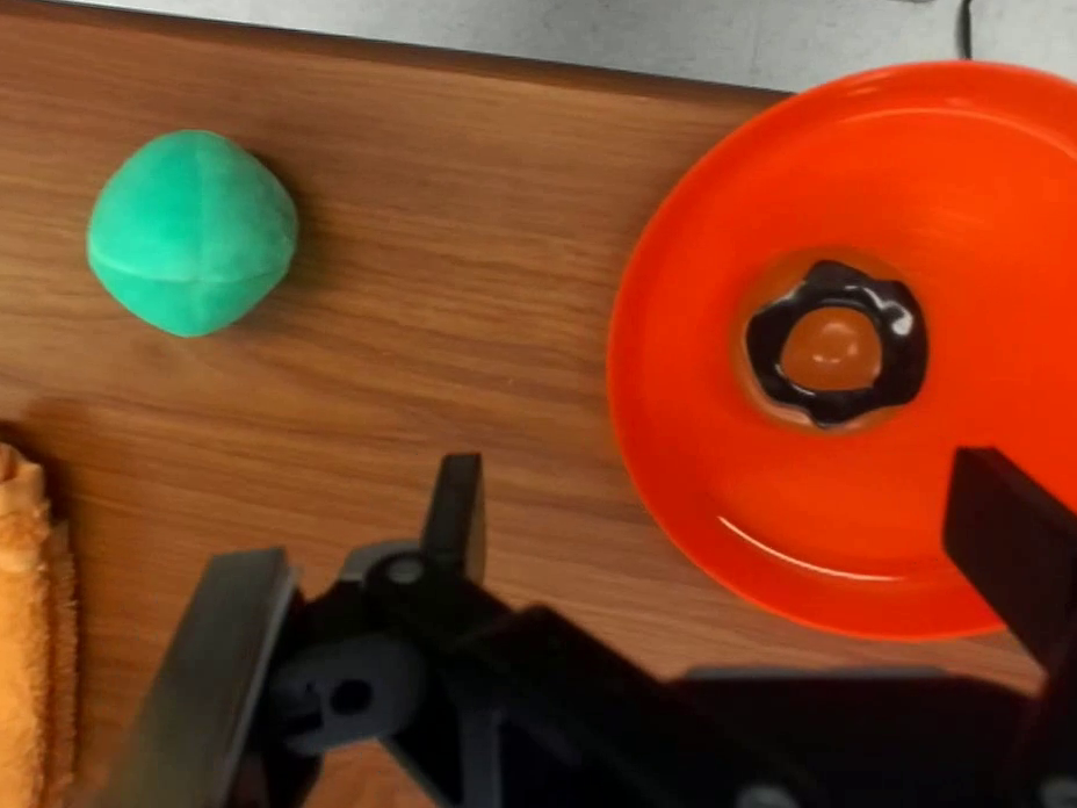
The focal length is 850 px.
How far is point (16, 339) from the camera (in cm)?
33.4
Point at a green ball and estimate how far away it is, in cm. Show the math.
Location: (194, 233)
Opposite edges: (121, 304), (261, 163)
Span in the image = sqrt((261 - 121)**2 + (304 - 163)**2) = 199 px
Actual span ~ 6.1 cm
Depth = focal length * actual span / span in the image = 850 * 6.1 / 199 = 26.1 cm
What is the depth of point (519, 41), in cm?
102.8
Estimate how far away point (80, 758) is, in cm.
38.8
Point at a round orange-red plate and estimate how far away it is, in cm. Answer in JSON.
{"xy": [1071, 333], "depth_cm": 26.5}
